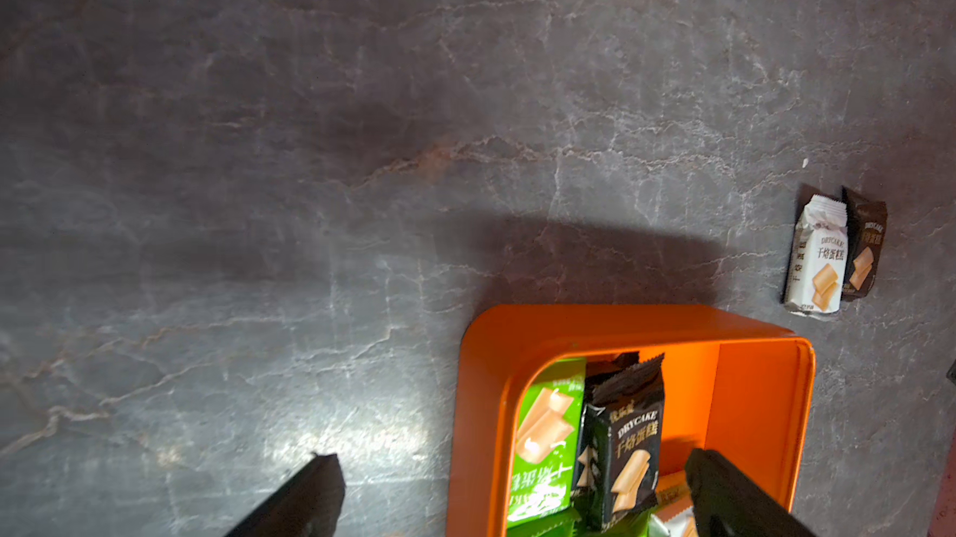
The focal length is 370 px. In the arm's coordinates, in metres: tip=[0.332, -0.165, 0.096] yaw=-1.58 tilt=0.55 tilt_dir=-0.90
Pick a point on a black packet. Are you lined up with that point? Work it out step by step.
Black packet: pixel (863, 250)
Spot straight below the gripper: (438, 354)
Error right in the picture ≈ 0.341 m
Error up in the picture ≈ 0.031 m
Picture right, in the arm's axes = (cos(yaw), sin(yaw)) = (cos(-1.58), sin(-1.58)) = (-0.009, -1.000)
Picture up, in the arm's axes = (-sin(yaw), cos(yaw)) = (1.000, -0.009)
Move = error right · picture right + error up · picture up = 0.341 · (-0.009, -1.000) + 0.031 · (1.000, -0.009) = (0.028, -0.341) m
New position = tip + move = (0.332, -0.165) + (0.028, -0.341) = (0.360, -0.506) m
Distance to move = √(0.028² + (-0.341)²) = 0.342 m
Lined up (within 0.02 m)? 0.342 ≥ 0.02, so no
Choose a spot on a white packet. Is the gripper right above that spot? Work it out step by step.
White packet: pixel (819, 262)
Spot straight below the gripper: (438, 354)
Error right in the picture ≈ 0.281 m
Error up in the picture ≈ 0.026 m
Picture right, in the arm's axes = (cos(yaw), sin(yaw)) = (cos(-1.58), sin(-1.58)) = (-0.009, -1.000)
Picture up, in the arm's axes = (-sin(yaw), cos(yaw)) = (1.000, -0.009)
Move = error right · picture right + error up · picture up = 0.281 · (-0.009, -1.000) + 0.026 · (1.000, -0.009) = (0.023, -0.281) m
New position = tip + move = (0.332, -0.165) + (0.023, -0.281) = (0.355, -0.446) m
Distance to move = √(0.023² + (-0.281)²) = 0.282 m
Lined up (within 0.02 m)? 0.282 ≥ 0.02, so no
